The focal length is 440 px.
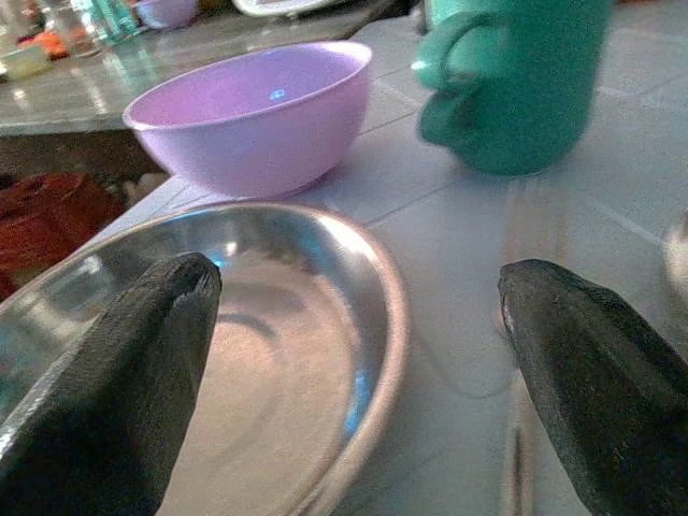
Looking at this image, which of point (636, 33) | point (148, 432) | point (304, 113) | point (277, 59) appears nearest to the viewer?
point (148, 432)

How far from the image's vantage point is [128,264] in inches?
7.34

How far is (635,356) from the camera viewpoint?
0.062 m

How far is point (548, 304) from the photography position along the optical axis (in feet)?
0.261

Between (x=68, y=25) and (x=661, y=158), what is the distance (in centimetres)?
104.8

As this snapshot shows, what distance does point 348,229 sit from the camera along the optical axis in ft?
0.541

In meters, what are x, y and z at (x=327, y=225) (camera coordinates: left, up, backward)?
(0.007, 0.011, -0.170)

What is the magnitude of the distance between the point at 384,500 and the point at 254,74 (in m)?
0.260

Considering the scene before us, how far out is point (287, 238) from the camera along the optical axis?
0.182 m

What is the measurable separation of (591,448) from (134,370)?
0.229 feet

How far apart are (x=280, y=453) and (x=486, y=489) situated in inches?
2.23

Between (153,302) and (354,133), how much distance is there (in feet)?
0.587

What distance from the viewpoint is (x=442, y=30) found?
16.9 cm

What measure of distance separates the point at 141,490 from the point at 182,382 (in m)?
0.017

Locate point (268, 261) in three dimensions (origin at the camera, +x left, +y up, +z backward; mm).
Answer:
(33, -4, -187)

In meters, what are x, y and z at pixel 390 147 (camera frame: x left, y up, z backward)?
(-0.029, 0.066, -0.273)

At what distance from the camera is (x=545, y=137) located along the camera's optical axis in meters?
0.190

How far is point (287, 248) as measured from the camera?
0.183 m

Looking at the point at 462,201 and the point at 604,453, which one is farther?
the point at 462,201

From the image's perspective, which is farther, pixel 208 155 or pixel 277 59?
pixel 277 59

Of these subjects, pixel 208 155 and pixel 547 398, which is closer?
pixel 547 398

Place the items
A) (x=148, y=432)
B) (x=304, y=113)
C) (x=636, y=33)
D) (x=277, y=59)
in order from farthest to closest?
(x=636, y=33) > (x=277, y=59) > (x=304, y=113) > (x=148, y=432)

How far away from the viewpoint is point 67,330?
17.3 centimetres
